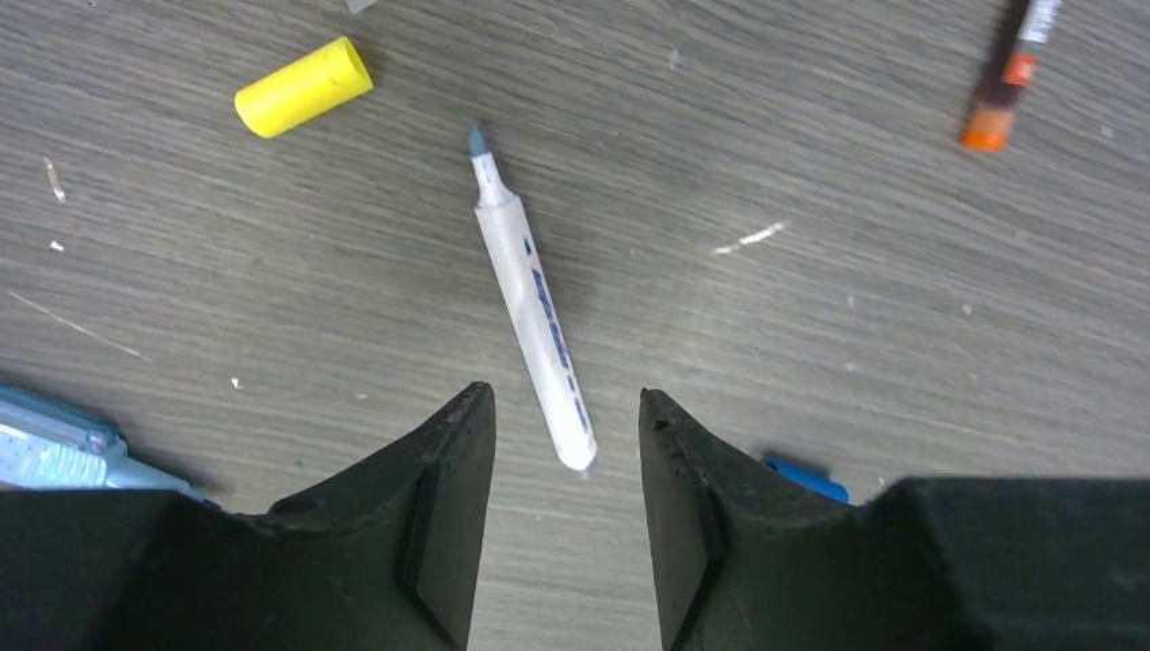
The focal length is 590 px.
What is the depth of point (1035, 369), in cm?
20.6
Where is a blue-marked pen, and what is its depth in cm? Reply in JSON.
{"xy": [501, 216], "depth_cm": 15.6}
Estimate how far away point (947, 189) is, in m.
0.176
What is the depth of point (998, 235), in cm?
18.4
